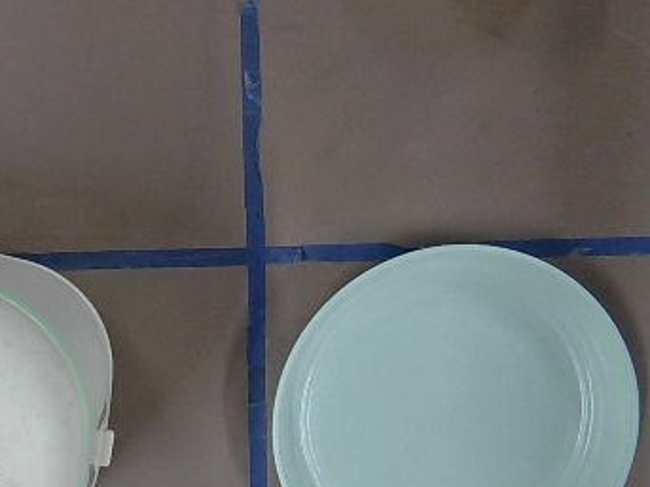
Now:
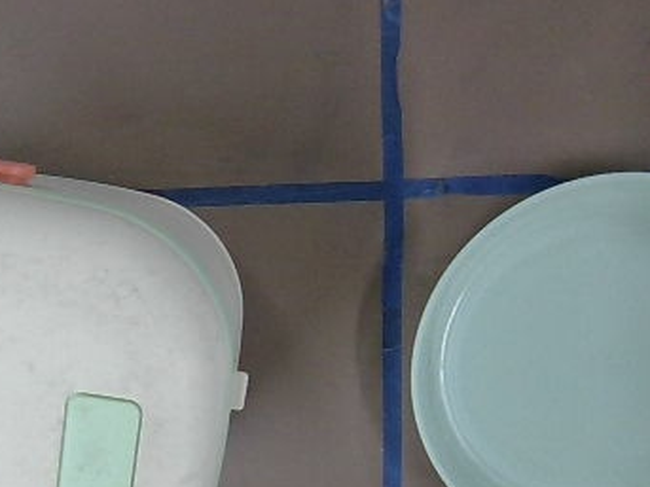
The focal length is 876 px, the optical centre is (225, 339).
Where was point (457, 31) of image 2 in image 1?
[311, 113]
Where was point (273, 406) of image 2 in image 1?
[145, 459]
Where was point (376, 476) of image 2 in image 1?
out of view
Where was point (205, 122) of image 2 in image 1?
[78, 190]
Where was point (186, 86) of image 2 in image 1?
[60, 156]
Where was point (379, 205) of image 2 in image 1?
[243, 270]
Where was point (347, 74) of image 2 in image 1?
[211, 149]
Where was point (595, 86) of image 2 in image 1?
[435, 165]
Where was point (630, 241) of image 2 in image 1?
[467, 306]
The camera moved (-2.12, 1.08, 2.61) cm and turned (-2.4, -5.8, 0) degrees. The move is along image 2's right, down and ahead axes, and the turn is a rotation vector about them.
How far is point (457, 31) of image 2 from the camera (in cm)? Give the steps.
Same point in image 1: (311, 113)
Lens distortion: small
Corrected for the turn = (311, 113) rotated by (2.4, 5.8, 0) degrees = (403, 70)
Shift in x = 403 - 457 = -54 px
Pixels from centre = 403 - 225 = 178 px
Depth = (focal length * move right - pixels from centre * move ahead) / shift = (876 * (-2.12) - 178 * 2.61) / (-54) = (-1857.12 - 464.58) / (-54) = -2321.7 / (-54) = 43.0 cm
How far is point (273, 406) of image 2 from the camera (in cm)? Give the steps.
Same point in image 1: (145, 459)
Lens distortion: small
Corrected for the turn = (145, 459) rotated by (2.4, 5.8, 0) degrees = (234, 421)
Shift in x = 234 - 273 = -39 px
Pixels from centre = 234 - 225 = 9 px
Depth = (focal length * move right - pixels from centre * move ahead) / shift = (876 * (-2.12) - 9 * 2.61) / (-39) = (-1857.12 - 23.49) / (-39) = -1880.61 / (-39) = 48.2 cm
